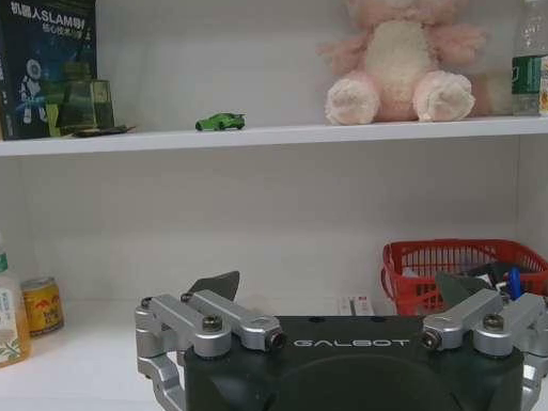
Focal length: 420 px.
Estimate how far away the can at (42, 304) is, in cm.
73.9
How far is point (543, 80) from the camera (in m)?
0.566
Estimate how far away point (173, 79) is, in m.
0.778
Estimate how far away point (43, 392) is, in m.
0.579
